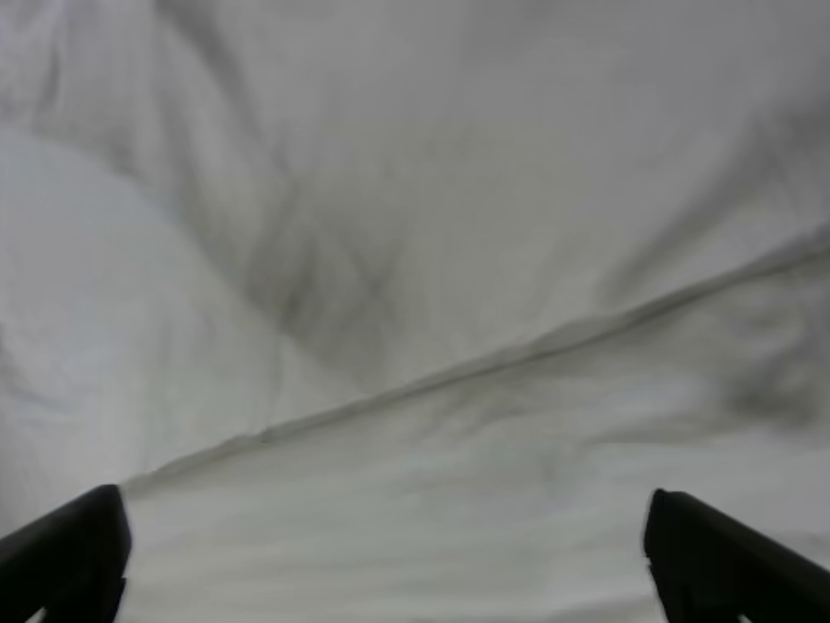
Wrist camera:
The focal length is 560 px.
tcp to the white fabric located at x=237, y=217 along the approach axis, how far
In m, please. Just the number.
0.128
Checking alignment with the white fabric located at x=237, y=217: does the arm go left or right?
left
